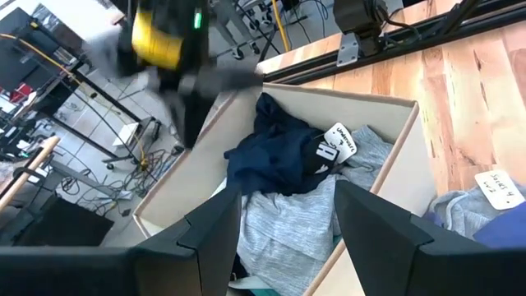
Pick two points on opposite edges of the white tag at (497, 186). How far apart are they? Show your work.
True span ≈ 4.9 cm
Edge pixels: (488, 172), (511, 207)
Span in pixels = √((511 - 488)² + (207 - 172)²) = 42 px
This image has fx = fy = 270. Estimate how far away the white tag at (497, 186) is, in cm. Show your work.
Distance = focal length × true span / span in pixels = 270 × 4.9 / 42 = 31.5 cm
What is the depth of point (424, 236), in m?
0.063
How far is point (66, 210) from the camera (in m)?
2.201
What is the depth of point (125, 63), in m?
0.219
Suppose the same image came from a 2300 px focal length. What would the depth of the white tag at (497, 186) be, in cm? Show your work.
Distance = focal length × true span / span in pixels = 2300 × 4.9 / 42 = 268.3 cm
